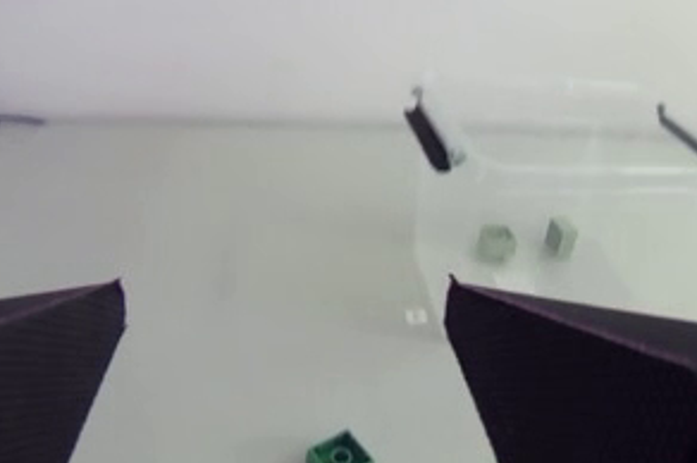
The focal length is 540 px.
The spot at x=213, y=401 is 0.0 centimeters above the work surface.
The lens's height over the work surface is 32.9 centimeters.
